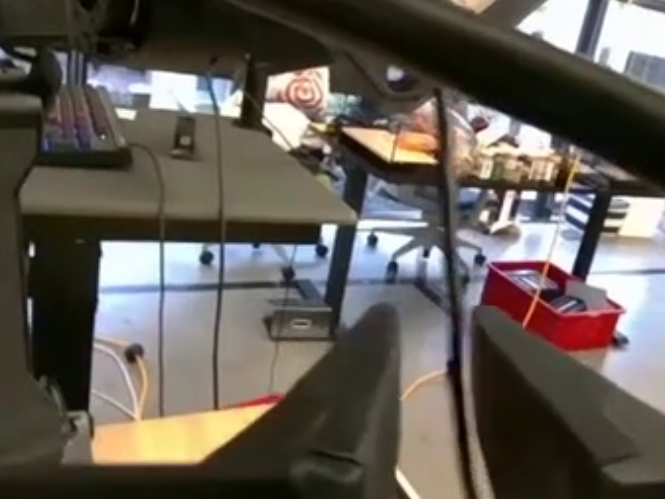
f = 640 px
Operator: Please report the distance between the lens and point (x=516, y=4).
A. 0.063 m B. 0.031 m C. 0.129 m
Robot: C
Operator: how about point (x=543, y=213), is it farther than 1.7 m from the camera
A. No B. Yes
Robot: B
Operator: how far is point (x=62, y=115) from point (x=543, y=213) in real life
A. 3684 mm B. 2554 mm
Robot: A
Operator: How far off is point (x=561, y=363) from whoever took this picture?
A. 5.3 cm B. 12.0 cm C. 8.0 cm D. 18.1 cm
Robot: C
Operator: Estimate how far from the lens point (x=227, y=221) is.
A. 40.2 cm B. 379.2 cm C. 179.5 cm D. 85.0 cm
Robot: D
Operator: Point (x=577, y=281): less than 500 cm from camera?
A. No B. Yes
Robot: B
